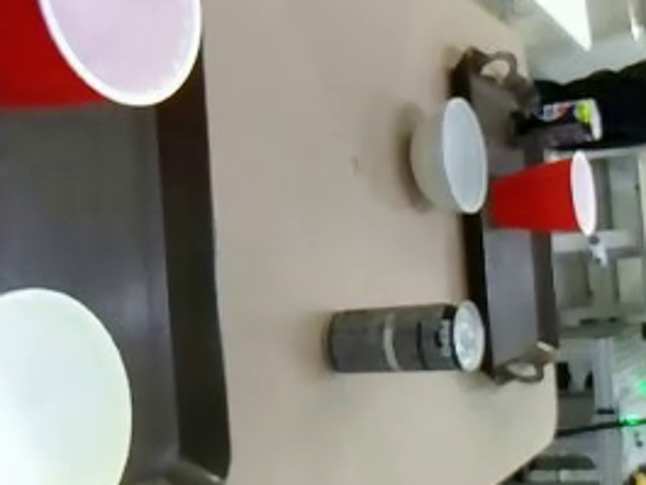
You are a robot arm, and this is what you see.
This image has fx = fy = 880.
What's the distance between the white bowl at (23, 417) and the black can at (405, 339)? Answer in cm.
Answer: 34.5
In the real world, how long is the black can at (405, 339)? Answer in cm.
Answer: 12.3
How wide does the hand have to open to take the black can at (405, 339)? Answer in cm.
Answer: 4.8
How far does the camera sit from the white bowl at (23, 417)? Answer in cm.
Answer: 37.4
